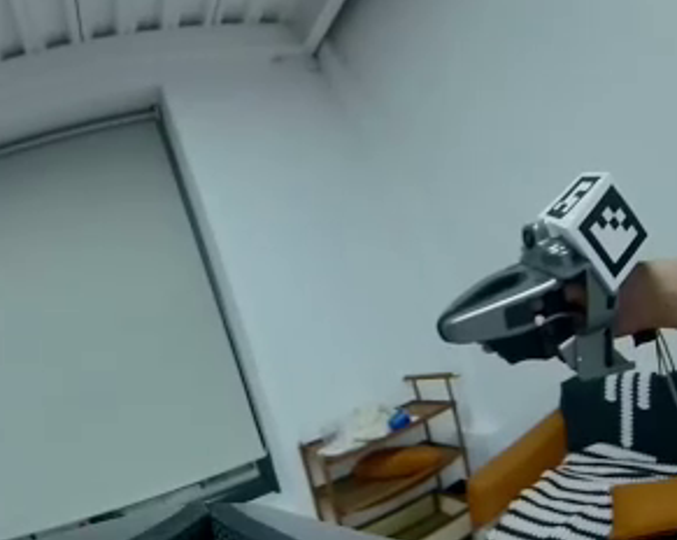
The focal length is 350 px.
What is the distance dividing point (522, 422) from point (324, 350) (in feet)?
3.384

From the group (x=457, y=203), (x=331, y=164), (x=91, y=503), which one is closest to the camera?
(x=91, y=503)

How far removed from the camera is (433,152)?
1827 millimetres

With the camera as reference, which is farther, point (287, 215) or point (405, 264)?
point (405, 264)

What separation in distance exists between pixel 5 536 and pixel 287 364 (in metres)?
1.577

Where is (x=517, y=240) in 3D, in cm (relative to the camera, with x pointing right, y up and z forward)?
(77.8, 13.7, 159.8)

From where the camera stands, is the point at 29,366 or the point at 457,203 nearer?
the point at 29,366

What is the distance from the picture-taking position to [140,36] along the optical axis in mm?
1513

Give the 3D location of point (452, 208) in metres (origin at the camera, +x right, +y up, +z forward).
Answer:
(0.557, 0.301, 1.824)

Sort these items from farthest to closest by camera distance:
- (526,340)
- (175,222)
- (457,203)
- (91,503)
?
(457,203)
(175,222)
(91,503)
(526,340)

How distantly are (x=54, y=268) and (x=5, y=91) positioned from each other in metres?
0.921

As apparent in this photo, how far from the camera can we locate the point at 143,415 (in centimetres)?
130.2

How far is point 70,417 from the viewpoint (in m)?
1.125

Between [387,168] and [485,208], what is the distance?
604 millimetres

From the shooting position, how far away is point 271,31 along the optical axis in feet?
6.377

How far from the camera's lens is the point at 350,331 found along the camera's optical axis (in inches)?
68.15

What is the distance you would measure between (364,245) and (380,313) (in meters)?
0.354

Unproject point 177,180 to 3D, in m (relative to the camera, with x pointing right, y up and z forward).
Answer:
(-0.798, 0.497, 1.705)

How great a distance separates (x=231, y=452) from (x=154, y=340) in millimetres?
662

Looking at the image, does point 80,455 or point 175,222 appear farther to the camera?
point 175,222

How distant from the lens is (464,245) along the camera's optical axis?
5.962ft

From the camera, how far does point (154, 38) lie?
5.090 ft

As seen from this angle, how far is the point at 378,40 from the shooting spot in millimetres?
1866
